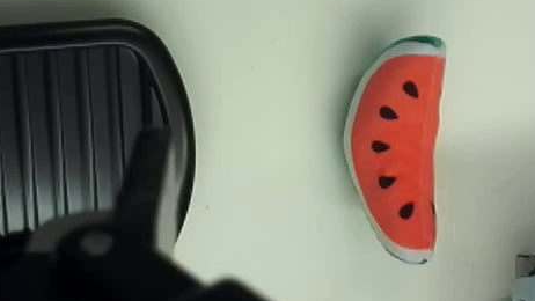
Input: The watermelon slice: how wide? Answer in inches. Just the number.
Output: 2.1
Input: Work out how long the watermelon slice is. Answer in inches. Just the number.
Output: 5.0
